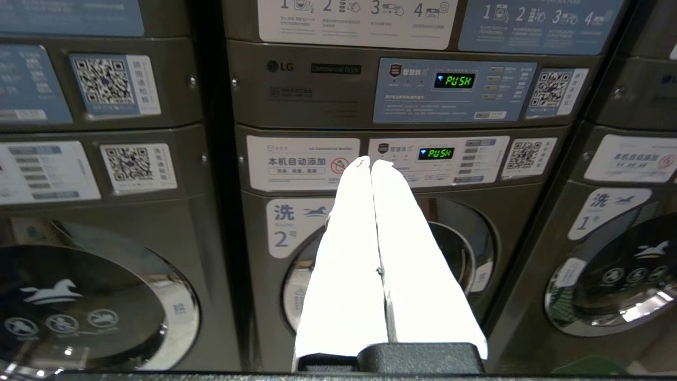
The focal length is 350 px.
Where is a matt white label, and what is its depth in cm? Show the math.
Pixel: (410, 24)
Endpoints: (258, 24), (453, 24)
Size in pixels = 453 - 258 = 195 px
Actual size: about 28.5 cm
Depth = focal length * actual size / size in pixels = 350 * 28.5 / 195 = 51.2 cm
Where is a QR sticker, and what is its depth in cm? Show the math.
Pixel: (102, 72)
Endpoints: (80, 80), (129, 80)
Size in pixels = 129 - 80 = 49 px
Actual size: about 6.5 cm
Depth = focal length * actual size / size in pixels = 350 * 6.5 / 49 = 46.4 cm
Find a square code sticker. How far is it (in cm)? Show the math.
Pixel: (139, 165)
Endpoints: (107, 170), (172, 164)
Size in pixels = sqrt((172 - 107)^2 + (170 - 164)^2) = 65 px
Actual size: about 10.2 cm
Depth = focal length * actual size / size in pixels = 350 * 10.2 / 65 = 54.9 cm
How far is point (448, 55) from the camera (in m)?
0.54
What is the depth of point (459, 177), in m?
0.69
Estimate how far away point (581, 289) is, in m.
0.95
